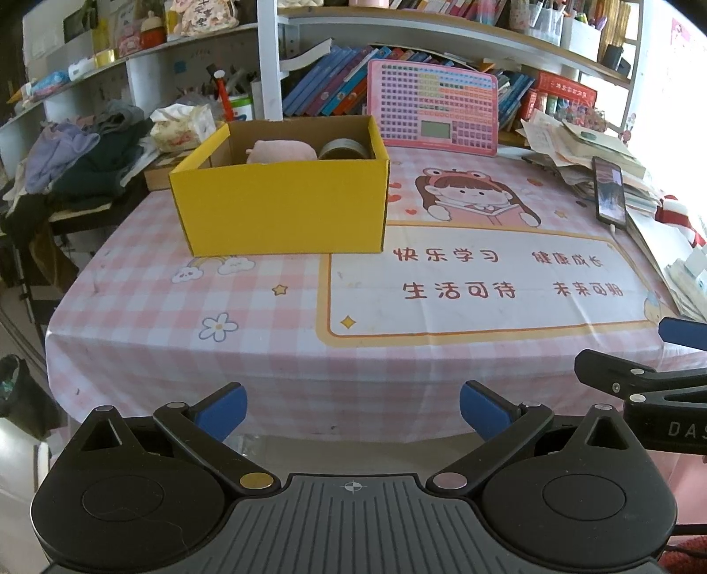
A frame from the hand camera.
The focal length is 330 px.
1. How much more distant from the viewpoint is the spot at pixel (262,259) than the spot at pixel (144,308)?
6.0 cm
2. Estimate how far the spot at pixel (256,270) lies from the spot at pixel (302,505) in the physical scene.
33.6 cm
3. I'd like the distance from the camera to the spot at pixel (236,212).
33.8 cm
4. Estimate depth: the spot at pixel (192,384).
30.8 cm
